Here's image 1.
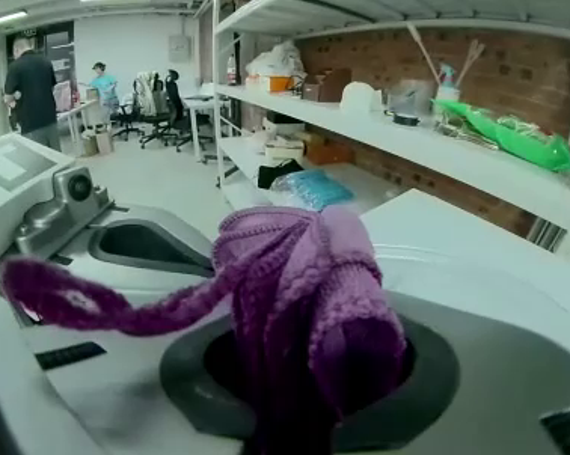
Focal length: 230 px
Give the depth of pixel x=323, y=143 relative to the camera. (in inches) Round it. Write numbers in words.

Fifty-seven inches.

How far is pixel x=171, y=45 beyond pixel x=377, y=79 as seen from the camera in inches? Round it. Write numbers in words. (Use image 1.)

One hundred sixteen inches.

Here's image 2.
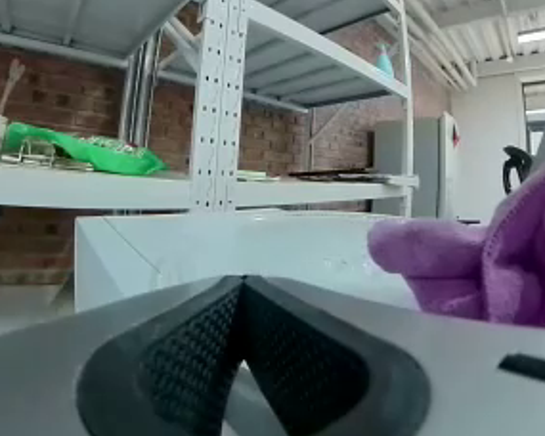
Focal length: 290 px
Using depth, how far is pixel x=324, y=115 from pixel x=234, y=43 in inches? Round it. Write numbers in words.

Fifty-one inches.

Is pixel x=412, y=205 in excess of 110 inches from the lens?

No.

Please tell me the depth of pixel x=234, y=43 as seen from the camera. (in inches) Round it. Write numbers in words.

Twenty inches.

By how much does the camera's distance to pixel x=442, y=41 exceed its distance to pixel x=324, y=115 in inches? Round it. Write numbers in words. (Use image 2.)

Thirty inches.

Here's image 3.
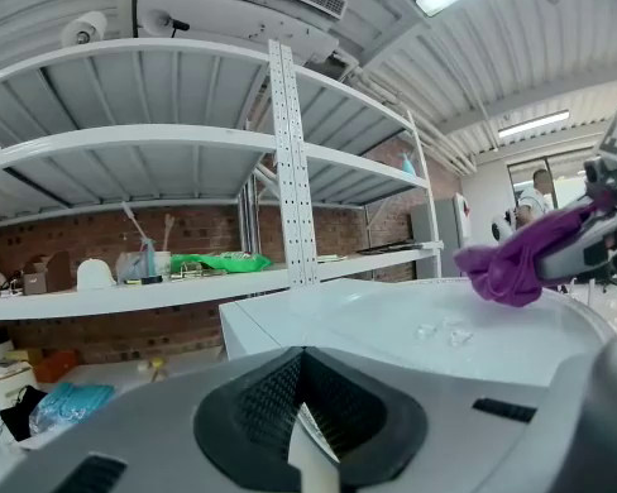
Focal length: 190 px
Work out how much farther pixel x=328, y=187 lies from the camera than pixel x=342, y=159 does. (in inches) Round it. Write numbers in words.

Sixteen inches.

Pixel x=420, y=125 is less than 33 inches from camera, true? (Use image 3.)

No.

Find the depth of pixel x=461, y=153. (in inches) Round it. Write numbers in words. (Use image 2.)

One hundred seventy inches.

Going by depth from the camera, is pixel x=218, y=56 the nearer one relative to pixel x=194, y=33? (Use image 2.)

Yes.

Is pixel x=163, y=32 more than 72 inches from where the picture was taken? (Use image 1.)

Yes.

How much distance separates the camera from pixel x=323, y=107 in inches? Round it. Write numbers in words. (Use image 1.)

Twenty-two inches.

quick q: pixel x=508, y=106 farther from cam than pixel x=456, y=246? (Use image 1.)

Yes.

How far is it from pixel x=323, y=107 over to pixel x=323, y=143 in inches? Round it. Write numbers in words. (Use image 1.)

Thirty-seven inches.

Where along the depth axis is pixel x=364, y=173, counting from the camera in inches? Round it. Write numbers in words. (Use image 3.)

Thirty-six inches.

